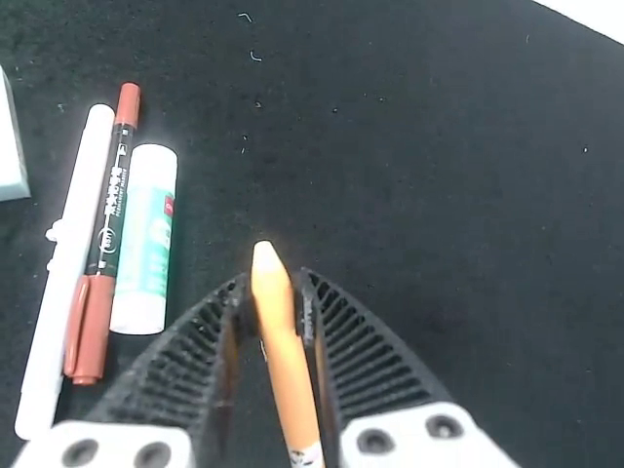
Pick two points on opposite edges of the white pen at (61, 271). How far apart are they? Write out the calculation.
Actual size ≈ 13.9 cm
Endpoints: (27, 439), (95, 105)
Size in the image = √((95 − 27)² + (439 − 105)²) = 341 px
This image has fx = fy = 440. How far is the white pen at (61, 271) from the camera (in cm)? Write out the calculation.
Depth = focal length × actual size / size in the image = 440 × 13.9 / 341 = 17.9 cm
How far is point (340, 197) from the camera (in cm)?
23.8
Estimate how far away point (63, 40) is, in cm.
22.4
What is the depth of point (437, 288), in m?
0.23
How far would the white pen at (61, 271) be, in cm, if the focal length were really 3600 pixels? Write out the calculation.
Depth = focal length × actual size / size in the image = 3600 × 13.9 / 341 = 146.7 cm
